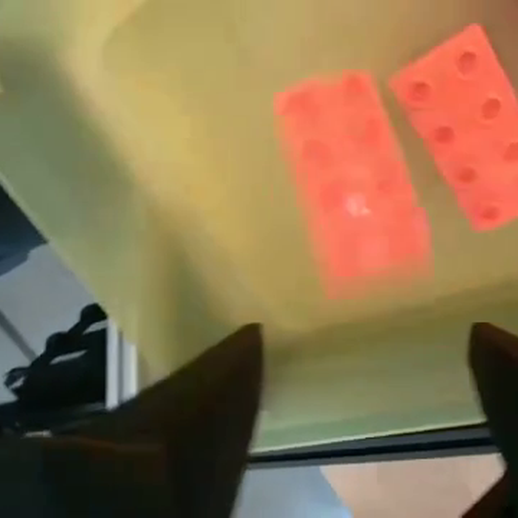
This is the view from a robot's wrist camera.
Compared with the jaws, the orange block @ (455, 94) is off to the right.
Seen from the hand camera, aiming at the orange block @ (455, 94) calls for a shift up.
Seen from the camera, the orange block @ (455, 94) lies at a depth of 15.4 centimeters.
